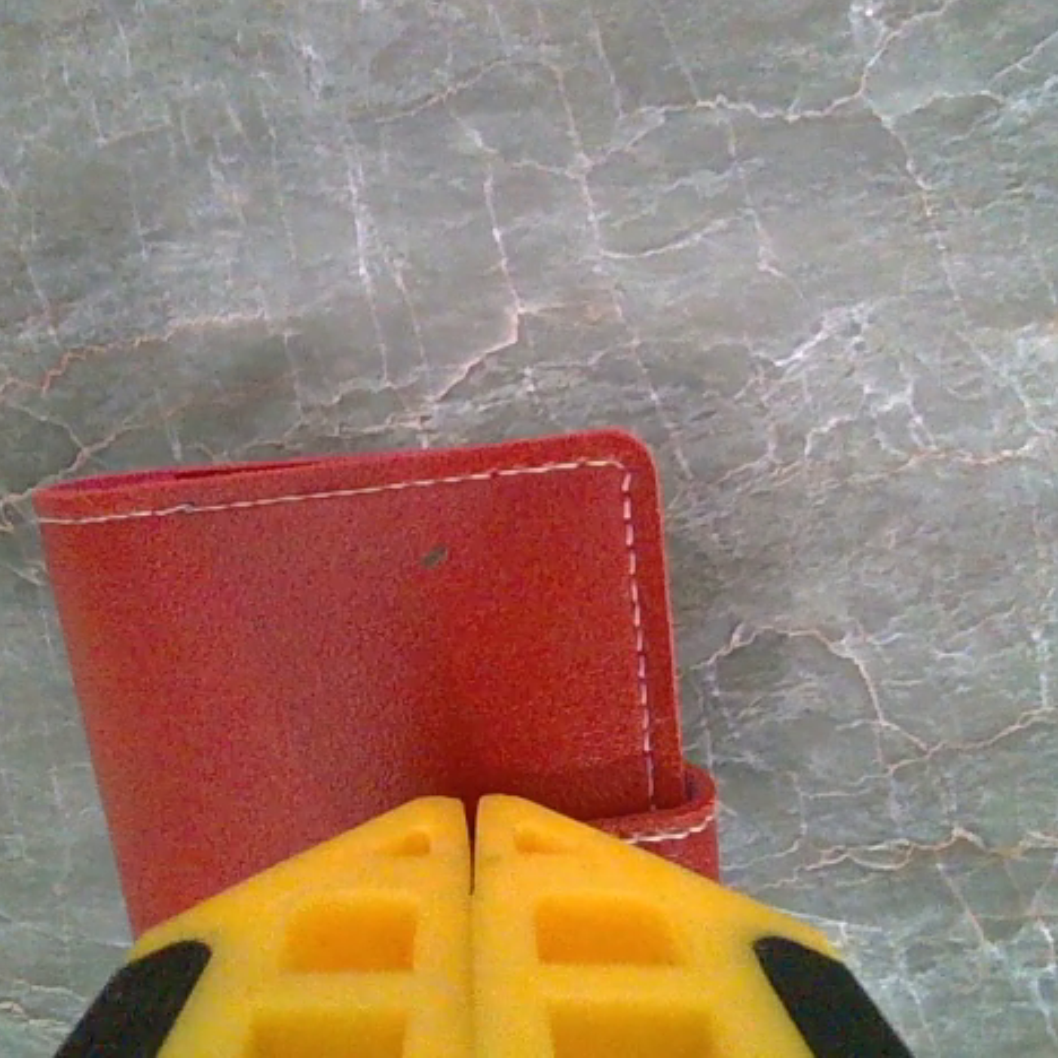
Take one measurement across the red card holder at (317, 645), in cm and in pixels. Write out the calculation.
Actual span ≈ 7.1 cm
Edge pixels: (83, 706), (670, 650)
Apparent span = √((670 − 83)² + (706 − 650)²) = 590 px
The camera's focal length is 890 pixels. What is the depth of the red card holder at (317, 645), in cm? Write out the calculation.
Distance from the camera = focal length × actual span / apparent span = 890 × 7.1 / 590 = 10.7 cm
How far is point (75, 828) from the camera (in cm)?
15.7
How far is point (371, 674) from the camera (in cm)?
10.0
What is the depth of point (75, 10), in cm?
14.3
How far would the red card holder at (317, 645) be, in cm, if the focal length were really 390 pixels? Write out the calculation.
Distance from the camera = focal length × actual span / apparent span = 390 × 7.1 / 590 = 4.7 cm
